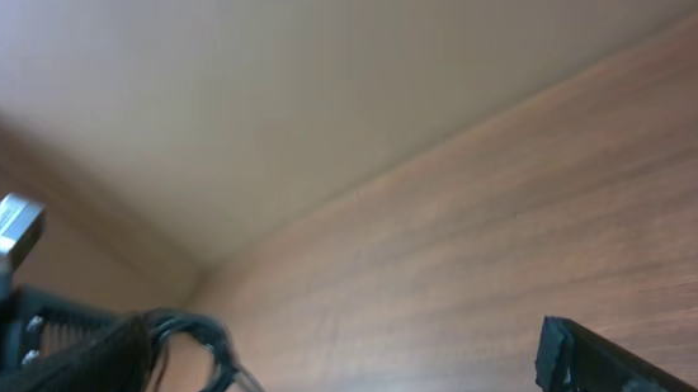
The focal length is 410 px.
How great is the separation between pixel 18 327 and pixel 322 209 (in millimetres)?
593

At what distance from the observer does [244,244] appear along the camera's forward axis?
1.000 meters

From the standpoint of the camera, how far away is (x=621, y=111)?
426 mm

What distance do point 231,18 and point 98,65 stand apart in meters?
0.313

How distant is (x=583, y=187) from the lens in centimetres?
39.1

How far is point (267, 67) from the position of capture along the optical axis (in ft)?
2.191

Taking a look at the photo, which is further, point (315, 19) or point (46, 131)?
point (46, 131)

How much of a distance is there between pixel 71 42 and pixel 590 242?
864 millimetres

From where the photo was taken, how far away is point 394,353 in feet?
1.360

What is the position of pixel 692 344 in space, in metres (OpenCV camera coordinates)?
(0.207, 0.089, 0.247)

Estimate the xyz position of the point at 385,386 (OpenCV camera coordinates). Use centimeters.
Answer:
(3.4, 18.0, 39.4)

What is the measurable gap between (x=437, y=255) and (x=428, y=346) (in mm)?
115

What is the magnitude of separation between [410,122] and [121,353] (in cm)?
62.2

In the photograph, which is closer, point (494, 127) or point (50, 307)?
point (50, 307)

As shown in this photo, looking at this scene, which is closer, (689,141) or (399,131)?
(689,141)

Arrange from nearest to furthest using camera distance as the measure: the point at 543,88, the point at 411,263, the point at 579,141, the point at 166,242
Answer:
the point at 579,141, the point at 411,263, the point at 543,88, the point at 166,242

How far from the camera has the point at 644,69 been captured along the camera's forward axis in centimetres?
44.4

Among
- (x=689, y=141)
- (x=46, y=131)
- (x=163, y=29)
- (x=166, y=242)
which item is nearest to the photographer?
(x=689, y=141)

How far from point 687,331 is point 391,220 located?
382 mm

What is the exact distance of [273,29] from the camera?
0.619m

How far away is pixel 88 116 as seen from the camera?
2.782 ft

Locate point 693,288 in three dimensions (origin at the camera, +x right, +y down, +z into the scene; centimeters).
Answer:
(22.5, 6.1, 26.7)

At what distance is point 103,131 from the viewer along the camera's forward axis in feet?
2.839
